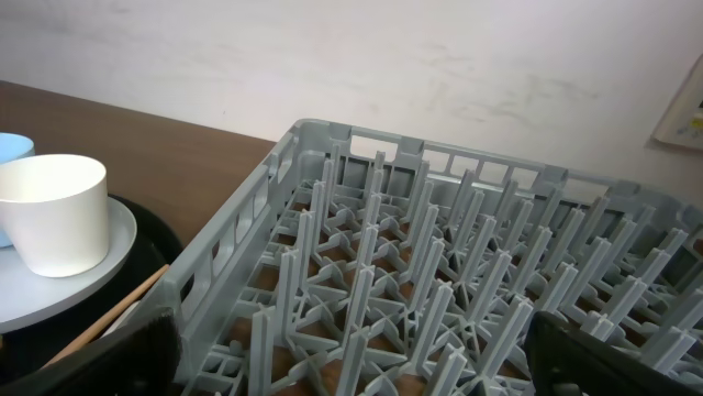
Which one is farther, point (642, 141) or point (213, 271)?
point (642, 141)

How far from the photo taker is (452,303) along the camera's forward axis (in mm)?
331

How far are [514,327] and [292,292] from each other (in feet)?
0.514

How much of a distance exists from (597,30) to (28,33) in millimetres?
937

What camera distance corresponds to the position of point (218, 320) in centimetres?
25.8

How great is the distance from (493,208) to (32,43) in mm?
848

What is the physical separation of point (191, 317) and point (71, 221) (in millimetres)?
131

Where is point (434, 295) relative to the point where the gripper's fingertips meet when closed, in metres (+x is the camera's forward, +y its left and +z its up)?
(0.144, -0.058, -0.031)

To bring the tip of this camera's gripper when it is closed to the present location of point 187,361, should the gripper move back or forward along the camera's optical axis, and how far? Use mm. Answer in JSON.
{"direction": "forward", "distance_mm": 126}

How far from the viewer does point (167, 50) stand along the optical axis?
1.995 ft

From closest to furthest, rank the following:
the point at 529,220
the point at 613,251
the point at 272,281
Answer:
the point at 272,281 → the point at 613,251 → the point at 529,220

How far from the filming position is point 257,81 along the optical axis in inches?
23.73

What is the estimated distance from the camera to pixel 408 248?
405mm

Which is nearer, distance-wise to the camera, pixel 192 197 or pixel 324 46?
pixel 192 197

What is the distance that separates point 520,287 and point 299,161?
0.295 metres

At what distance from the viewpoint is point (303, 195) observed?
0.470 m

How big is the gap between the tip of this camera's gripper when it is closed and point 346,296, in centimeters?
23.0

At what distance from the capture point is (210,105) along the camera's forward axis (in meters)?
0.639

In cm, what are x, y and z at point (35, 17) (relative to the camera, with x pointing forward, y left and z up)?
(62.7, 55.4, 31.9)

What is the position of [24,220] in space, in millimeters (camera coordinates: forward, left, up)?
(250, 230, -16)

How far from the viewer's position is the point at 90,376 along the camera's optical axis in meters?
0.064

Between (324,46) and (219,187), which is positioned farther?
(324,46)

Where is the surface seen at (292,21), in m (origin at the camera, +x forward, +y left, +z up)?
(0.548, 0.086, 0.271)

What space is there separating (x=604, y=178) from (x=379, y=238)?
310mm

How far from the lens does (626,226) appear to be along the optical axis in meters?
0.398

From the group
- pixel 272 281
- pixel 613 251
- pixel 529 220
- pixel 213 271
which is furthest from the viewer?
pixel 529 220

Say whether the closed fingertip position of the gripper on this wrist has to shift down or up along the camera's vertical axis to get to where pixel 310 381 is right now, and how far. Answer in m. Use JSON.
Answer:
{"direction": "down", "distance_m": 0.092}
